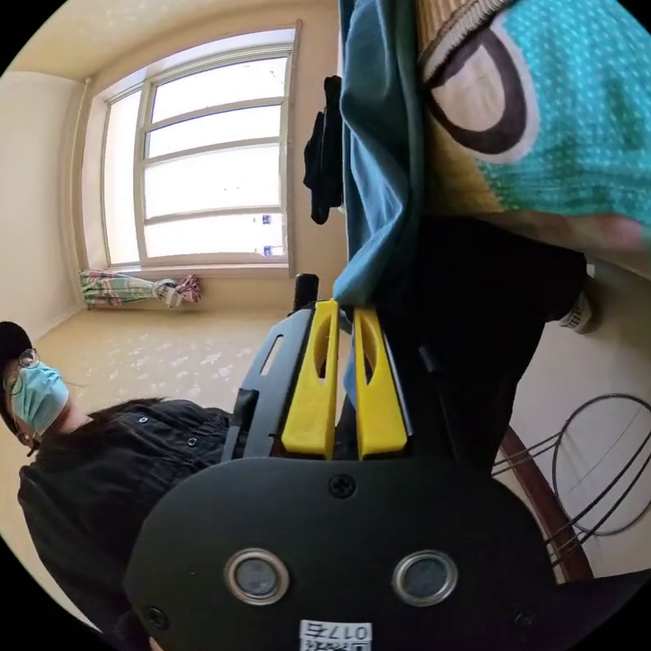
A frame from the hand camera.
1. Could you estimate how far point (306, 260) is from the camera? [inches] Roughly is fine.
Depth: 55 inches.
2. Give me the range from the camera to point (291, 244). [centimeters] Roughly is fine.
Looks like 135 centimeters.
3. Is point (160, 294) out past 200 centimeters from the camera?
no
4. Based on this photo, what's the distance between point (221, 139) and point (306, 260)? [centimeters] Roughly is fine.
Estimated: 106 centimeters.
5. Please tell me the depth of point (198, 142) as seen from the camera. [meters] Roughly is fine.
It's about 1.17 meters away.
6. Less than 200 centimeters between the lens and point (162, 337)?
yes
